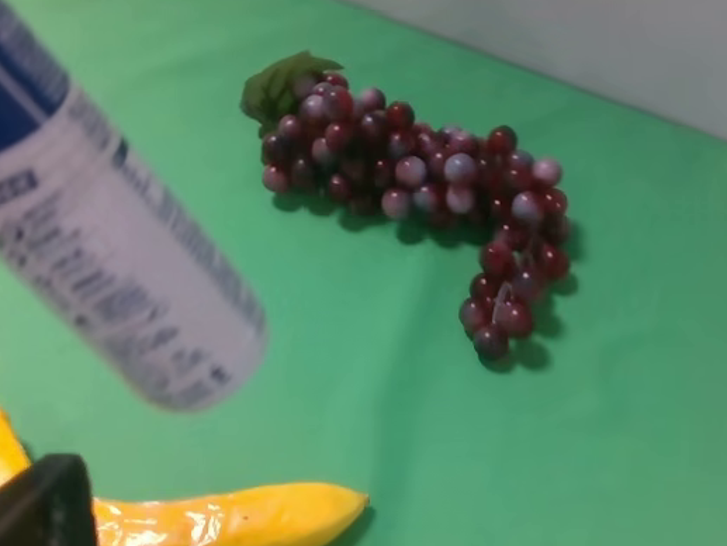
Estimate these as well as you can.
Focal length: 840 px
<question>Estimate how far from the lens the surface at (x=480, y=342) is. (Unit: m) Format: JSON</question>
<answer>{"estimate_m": 0.425}</answer>
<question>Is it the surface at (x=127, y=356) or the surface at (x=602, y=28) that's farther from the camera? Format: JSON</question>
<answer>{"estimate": "surface at (x=602, y=28)"}</answer>
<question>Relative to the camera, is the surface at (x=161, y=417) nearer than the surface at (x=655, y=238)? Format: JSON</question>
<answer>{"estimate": true}</answer>
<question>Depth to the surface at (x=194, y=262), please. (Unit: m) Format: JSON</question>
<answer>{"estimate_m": 0.203}</answer>
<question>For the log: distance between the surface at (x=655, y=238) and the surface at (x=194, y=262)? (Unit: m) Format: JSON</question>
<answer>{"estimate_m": 0.347}</answer>
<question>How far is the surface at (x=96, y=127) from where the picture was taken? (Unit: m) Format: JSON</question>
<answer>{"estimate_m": 0.181}</answer>
